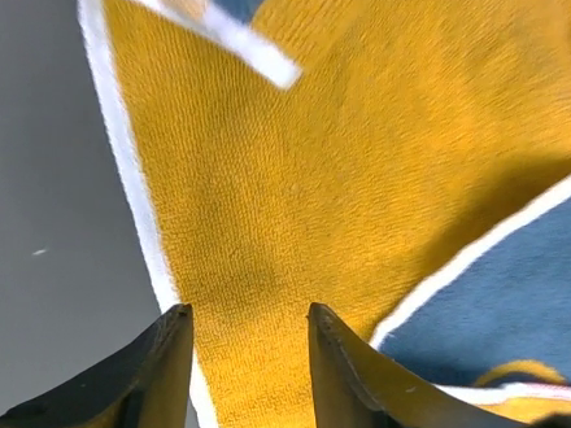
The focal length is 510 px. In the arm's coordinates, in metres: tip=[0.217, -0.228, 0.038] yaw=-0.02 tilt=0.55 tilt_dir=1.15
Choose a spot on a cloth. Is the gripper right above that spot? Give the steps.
Cloth: pixel (396, 132)
Going straight down, the gripper lands at: (234, 288)
Offset right in the image ≈ 0.050 m
Offset up in the image ≈ 0.049 m
Image right, in the arm's axes = (cos(yaw), sin(yaw)) = (cos(-0.02), sin(-0.02)) = (1.000, -0.020)
Image up, in the arm's axes = (-sin(yaw), cos(yaw)) = (0.020, 1.000)
Move = offset right × image right + offset up × image up = 0.050 × (1.000, -0.020) + 0.049 × (0.020, 1.000) = (0.051, 0.048) m
New position = tip + move = (0.217, -0.228) + (0.051, 0.048) = (0.268, -0.180) m
Length of the move = √(0.051² + 0.048²) = 0.070 m
Lined up (within 0.02 m)? 0.070 ≥ 0.02, so no
